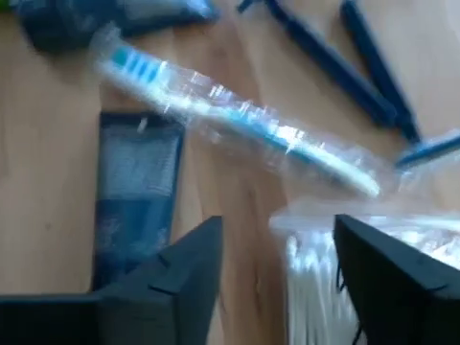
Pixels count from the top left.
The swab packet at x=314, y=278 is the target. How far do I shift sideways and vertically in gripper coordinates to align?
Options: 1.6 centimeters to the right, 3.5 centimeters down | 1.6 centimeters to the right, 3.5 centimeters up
1.6 centimeters to the right, 3.5 centimeters down
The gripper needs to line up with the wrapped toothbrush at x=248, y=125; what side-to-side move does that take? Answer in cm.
1.4 centimeters to the left
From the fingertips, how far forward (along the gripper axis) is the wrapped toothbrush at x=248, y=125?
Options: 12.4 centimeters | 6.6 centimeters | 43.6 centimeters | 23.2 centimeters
6.6 centimeters
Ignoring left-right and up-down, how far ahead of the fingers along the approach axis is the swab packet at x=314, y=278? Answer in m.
0.014 meters
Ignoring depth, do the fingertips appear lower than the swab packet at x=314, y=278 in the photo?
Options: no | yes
no
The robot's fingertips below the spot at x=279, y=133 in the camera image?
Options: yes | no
yes
